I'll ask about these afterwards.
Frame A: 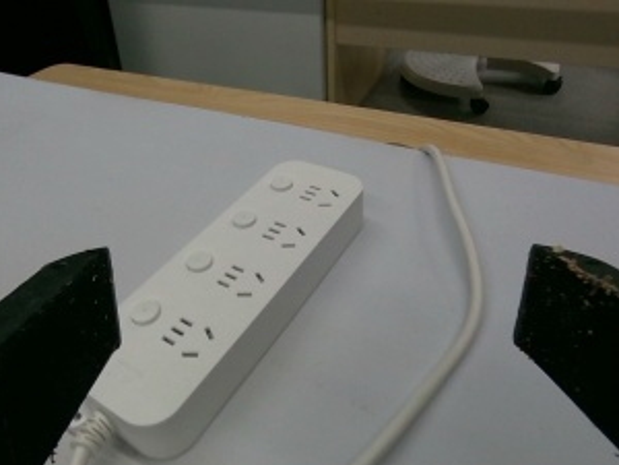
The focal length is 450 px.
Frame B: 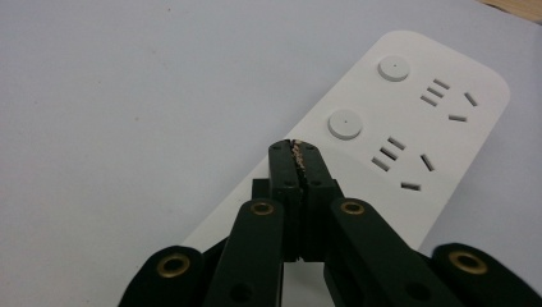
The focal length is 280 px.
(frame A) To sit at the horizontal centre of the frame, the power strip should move right.
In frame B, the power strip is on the right.
